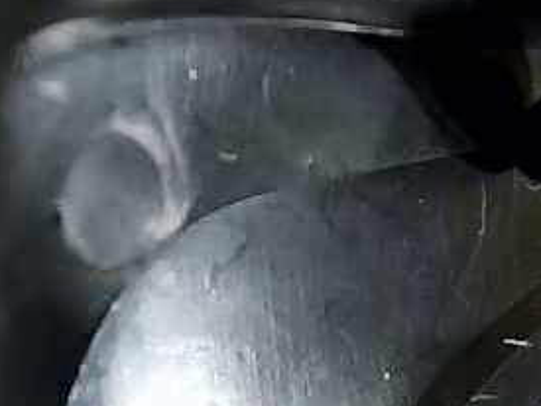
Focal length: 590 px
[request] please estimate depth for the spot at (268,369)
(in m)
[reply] 0.070 m
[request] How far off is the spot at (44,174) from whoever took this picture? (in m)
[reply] 0.063 m
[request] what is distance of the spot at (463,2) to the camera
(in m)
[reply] 0.072 m
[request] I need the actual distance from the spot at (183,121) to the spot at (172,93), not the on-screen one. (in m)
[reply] 0.003 m
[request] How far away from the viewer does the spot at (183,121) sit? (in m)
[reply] 0.070 m
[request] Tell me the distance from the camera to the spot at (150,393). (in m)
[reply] 0.064 m
